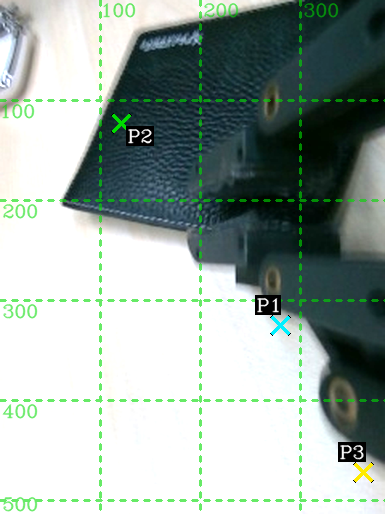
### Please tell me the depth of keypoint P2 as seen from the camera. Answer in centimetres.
14.6cm.

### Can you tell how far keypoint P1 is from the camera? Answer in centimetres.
10.6cm.

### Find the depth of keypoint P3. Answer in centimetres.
8.6cm.

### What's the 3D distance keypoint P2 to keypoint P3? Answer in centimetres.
14.4cm.

